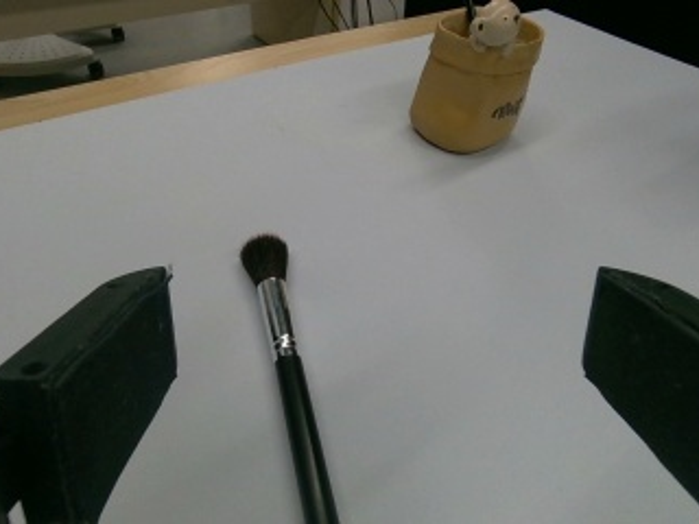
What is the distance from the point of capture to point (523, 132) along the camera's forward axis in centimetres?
38.5

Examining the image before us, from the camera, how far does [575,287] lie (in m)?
0.27

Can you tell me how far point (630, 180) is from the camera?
34.6 centimetres

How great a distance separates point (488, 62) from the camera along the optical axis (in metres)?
0.31

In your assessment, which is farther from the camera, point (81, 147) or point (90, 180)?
point (81, 147)

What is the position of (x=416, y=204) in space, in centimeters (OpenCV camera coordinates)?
(4.2, -3.7, 30.7)

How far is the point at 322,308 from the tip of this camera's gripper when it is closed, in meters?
0.13

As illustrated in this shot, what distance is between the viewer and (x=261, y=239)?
249mm

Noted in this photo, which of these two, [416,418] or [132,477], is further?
[416,418]

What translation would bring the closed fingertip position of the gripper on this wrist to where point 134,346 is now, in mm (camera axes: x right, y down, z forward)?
(-42, 7, -34)

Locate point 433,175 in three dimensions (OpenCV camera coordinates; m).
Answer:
(0.058, -0.060, 0.331)

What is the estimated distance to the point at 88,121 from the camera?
1.144 feet

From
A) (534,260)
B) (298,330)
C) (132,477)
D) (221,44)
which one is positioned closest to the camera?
(132,477)

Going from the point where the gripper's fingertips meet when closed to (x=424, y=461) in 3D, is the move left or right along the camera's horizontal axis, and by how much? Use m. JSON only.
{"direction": "right", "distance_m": 0.025}

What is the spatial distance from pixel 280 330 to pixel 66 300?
0.11 metres

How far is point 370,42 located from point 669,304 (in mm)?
543

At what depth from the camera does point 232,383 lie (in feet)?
0.68

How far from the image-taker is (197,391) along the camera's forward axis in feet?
0.66

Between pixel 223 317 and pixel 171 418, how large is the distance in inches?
2.16

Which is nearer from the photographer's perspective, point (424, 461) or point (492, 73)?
point (424, 461)

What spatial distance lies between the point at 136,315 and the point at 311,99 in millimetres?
352

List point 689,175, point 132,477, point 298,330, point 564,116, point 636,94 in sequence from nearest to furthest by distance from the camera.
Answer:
1. point 132,477
2. point 298,330
3. point 689,175
4. point 564,116
5. point 636,94

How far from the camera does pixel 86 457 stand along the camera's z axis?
0.07 metres

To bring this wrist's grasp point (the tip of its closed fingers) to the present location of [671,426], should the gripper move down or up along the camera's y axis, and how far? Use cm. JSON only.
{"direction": "down", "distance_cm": 1.8}

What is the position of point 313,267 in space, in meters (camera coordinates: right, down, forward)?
(-0.020, 0.003, 0.260)

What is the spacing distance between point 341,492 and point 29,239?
0.712 feet

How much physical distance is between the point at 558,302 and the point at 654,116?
0.27 m
